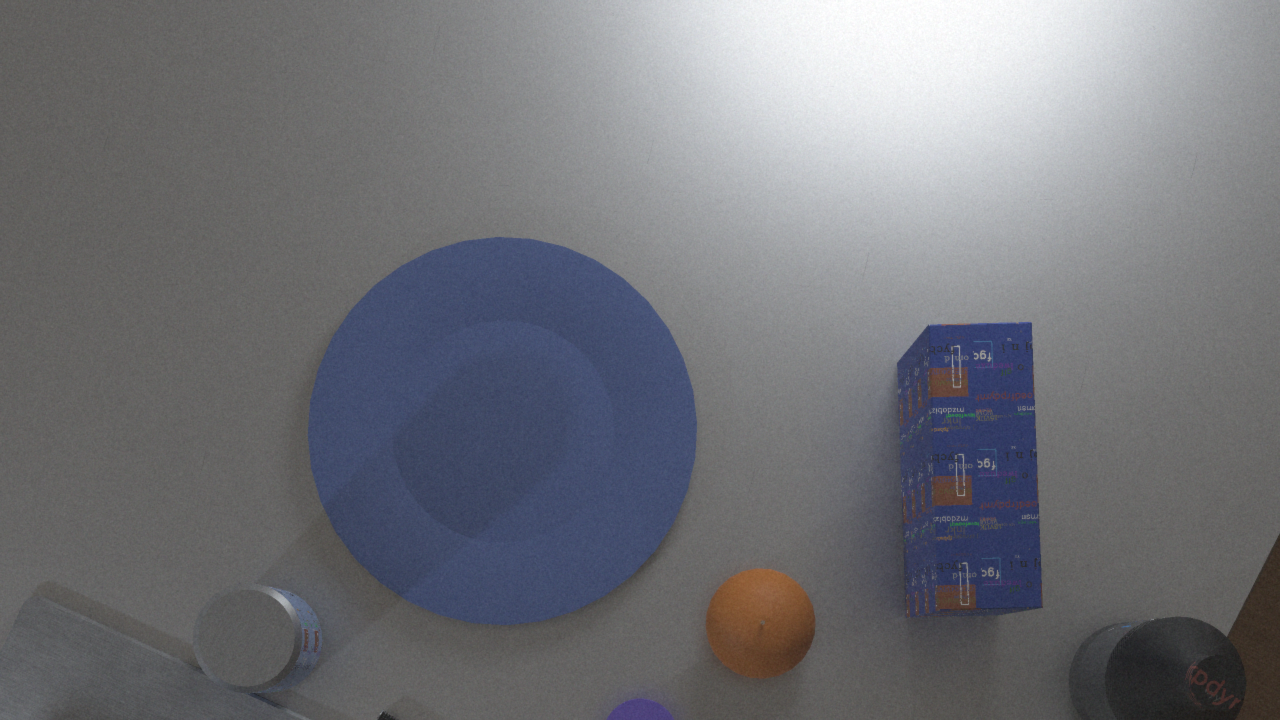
the box at pixel (969, 471) depth (from camera): 6 feet.
the spot at (136, 289) depth (from camera): 6 feet.
the can at pixel (256, 639) depth (from camera): 6 feet.
the spot at (39, 710) depth (from camera): 6 feet.
the plate at pixel (502, 431) depth (from camera): 6 feet.
the bottle at pixel (1157, 672) depth (from camera): 6 feet.
